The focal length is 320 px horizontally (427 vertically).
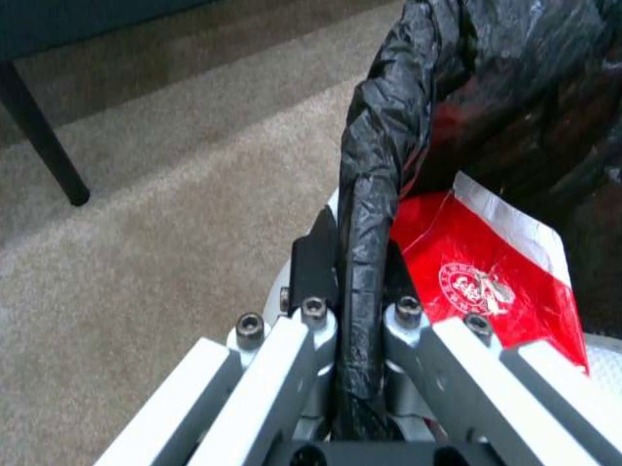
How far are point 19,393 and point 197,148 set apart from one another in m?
0.315

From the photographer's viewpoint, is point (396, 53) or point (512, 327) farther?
point (512, 327)

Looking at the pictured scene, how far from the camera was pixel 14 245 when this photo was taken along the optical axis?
1.322 ft

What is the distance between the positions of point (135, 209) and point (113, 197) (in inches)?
1.39

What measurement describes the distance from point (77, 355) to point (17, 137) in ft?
0.915

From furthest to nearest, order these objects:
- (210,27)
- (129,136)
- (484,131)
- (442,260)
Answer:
(210,27) → (129,136) → (442,260) → (484,131)

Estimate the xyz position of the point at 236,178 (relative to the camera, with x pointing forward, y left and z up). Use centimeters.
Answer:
(49.8, 11.6, 6.3)

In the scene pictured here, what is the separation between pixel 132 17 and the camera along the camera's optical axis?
32.1cm

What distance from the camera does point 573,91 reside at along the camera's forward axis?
0.168 meters

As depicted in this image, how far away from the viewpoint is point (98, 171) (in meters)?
0.463

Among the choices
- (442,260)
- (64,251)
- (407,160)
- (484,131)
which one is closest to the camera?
(407,160)

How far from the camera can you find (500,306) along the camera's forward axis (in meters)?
0.190

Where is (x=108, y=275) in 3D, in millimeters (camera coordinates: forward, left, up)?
(408, 260, -41)

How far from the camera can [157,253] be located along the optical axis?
0.431m

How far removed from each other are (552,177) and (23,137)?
2.076 feet

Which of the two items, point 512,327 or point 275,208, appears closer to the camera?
point 512,327

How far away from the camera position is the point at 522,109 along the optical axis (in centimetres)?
17.4

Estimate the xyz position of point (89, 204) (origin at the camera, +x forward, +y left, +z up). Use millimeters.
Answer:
(441, 307, 29)

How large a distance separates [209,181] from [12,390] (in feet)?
0.951

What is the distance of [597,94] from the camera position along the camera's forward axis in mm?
165

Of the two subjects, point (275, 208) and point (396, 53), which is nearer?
point (396, 53)

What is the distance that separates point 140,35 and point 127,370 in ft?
1.511

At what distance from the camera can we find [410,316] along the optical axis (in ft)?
0.289
